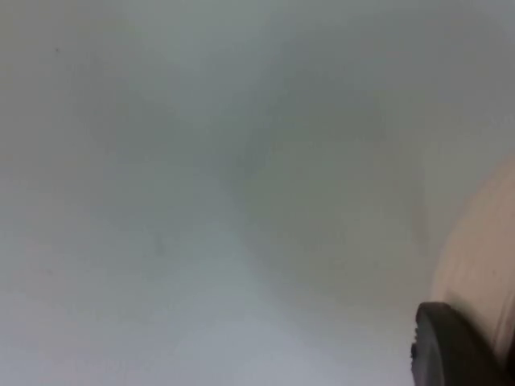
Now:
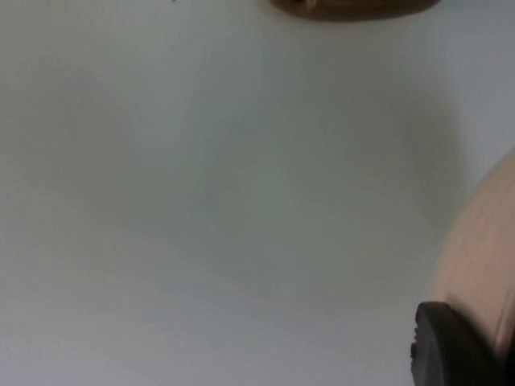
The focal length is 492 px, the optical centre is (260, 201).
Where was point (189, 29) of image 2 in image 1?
out of view
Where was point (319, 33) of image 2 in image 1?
out of view
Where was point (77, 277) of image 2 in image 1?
out of view
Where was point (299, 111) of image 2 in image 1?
out of view
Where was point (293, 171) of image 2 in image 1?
out of view
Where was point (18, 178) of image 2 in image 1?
out of view
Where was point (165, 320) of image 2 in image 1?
out of view
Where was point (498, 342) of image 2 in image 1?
on the gripper
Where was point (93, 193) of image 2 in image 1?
out of view
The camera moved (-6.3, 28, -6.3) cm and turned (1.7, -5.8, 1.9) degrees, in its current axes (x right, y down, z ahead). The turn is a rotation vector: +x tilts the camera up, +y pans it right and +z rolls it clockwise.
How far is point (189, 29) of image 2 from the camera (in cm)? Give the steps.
Match in image 1: out of view, so can't triangulate
Depth by eye ≈ 24.3 cm
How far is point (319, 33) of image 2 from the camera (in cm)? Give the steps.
Match in image 1: out of view, so can't triangulate
Depth by eye ≈ 25.2 cm
